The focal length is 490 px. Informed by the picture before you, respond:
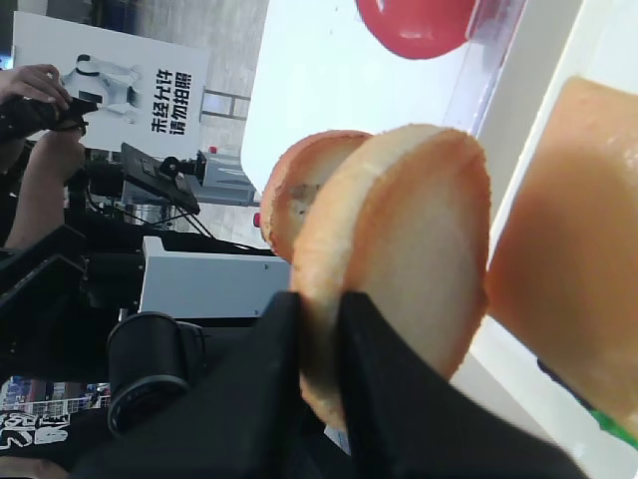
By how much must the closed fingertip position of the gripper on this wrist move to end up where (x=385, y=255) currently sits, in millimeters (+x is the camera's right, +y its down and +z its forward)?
(17, -17, 7)

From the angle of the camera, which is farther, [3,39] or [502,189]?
[3,39]

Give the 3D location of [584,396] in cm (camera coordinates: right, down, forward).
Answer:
(8.2, 5.4, 15.4)

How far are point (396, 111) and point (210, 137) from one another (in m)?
3.537

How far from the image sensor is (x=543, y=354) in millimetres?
166

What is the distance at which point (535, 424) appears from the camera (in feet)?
0.740

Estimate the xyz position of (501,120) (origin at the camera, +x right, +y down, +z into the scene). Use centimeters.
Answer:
(8.7, -5.0, 23.7)

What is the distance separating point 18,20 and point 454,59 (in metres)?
2.472

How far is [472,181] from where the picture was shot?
0.515 feet

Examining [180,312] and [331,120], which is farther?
[180,312]

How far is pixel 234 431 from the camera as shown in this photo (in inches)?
2.47

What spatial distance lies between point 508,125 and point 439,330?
0.128 metres

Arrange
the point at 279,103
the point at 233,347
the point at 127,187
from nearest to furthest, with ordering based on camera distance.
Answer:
1. the point at 233,347
2. the point at 279,103
3. the point at 127,187

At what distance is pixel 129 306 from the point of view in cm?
88.8

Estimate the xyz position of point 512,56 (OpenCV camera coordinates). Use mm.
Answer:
(88, -77, 226)

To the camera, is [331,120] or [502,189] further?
[331,120]

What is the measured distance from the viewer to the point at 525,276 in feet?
0.563

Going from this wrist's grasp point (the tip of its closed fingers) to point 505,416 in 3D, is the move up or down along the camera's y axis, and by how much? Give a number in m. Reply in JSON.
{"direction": "down", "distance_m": 0.065}

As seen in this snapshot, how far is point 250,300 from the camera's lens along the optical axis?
95.8cm

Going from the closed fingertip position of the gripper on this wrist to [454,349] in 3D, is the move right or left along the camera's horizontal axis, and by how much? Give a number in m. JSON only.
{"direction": "right", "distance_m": 0.045}

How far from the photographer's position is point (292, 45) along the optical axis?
53.5 cm

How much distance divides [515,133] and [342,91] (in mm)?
217

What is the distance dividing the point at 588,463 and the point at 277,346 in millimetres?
183

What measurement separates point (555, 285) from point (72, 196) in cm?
142.0

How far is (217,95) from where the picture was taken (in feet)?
8.754

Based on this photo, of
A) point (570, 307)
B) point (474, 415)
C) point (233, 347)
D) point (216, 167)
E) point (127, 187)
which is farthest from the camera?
point (127, 187)

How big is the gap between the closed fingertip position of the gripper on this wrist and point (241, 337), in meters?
0.314
